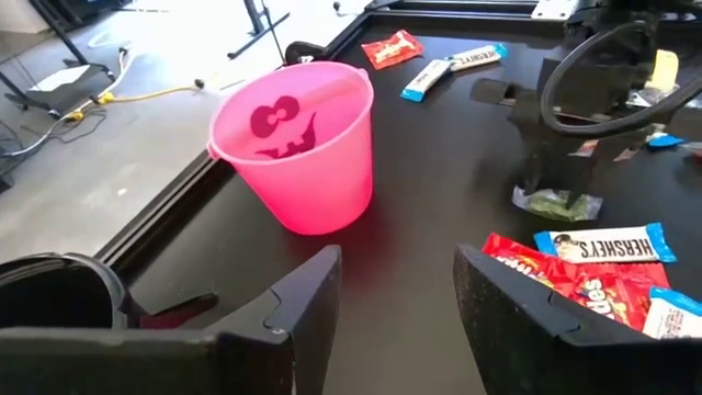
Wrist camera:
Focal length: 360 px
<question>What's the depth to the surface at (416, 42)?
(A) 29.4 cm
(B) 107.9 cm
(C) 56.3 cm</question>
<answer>C</answer>
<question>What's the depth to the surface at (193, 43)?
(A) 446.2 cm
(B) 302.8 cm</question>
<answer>B</answer>
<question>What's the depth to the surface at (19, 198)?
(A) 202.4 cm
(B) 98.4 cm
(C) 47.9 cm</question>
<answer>A</answer>
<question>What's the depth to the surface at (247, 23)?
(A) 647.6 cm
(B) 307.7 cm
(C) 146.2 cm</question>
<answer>B</answer>
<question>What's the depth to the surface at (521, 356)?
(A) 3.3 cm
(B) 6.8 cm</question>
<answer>B</answer>
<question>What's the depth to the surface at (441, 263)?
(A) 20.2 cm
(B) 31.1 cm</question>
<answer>B</answer>
